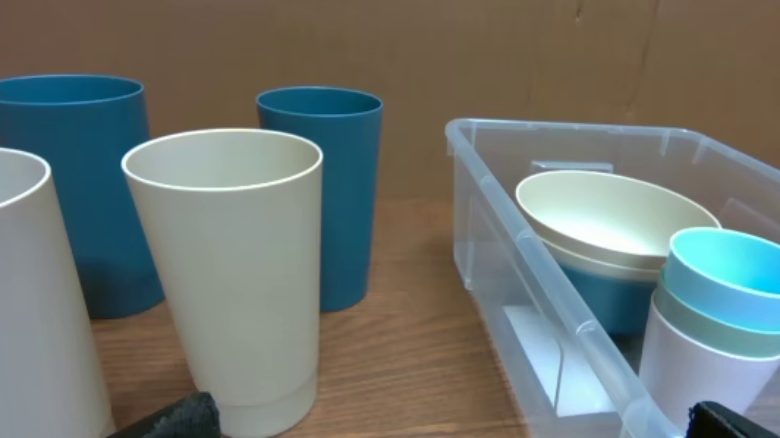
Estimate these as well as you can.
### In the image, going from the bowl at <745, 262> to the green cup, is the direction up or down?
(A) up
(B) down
B

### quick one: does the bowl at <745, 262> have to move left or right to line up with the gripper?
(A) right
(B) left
B

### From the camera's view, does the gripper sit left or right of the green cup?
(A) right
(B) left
B

